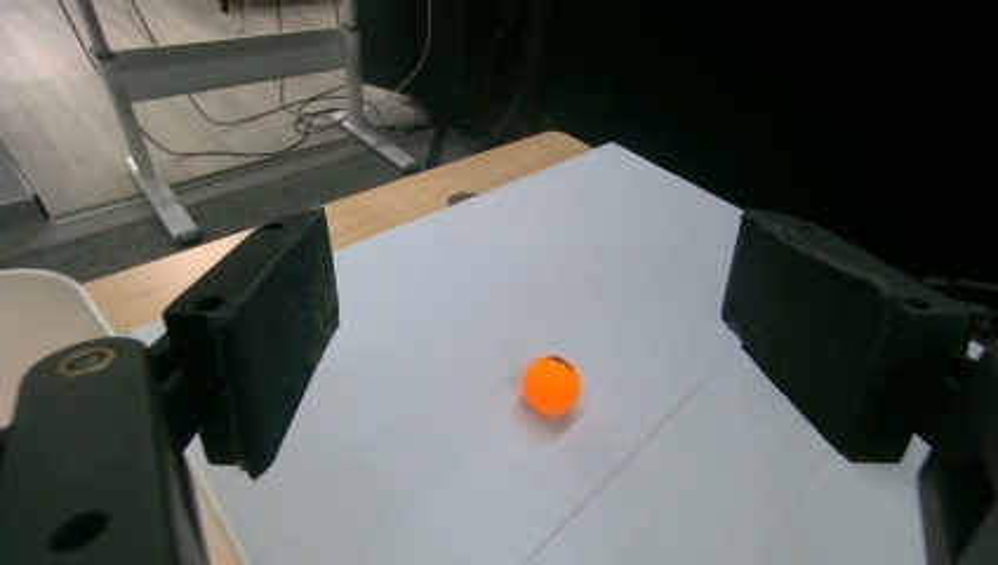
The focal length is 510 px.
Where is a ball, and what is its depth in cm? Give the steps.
Location: (551, 384)
Edge pixels: (551, 356), (551, 415)
Span in the image = 415 - 356 = 59 px
True span ≈ 3.9 cm
Depth = focal length * true span / span in the image = 510 * 3.9 / 59 = 33.7 cm
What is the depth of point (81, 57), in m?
2.337
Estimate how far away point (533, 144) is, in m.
0.734
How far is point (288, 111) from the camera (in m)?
2.186
